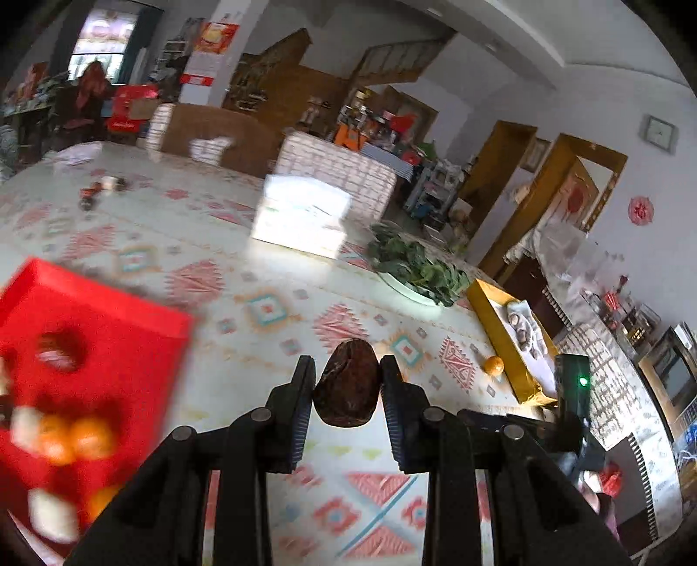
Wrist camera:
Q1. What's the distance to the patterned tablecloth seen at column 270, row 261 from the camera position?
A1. 36.5 cm

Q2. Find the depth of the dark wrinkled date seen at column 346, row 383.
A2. 9.8 cm

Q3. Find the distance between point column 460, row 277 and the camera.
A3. 46.7 cm

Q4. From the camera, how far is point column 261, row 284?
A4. 32.0 cm

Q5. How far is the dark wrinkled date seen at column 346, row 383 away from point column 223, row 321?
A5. 19.8 cm

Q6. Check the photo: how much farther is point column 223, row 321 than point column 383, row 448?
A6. 3.5 cm

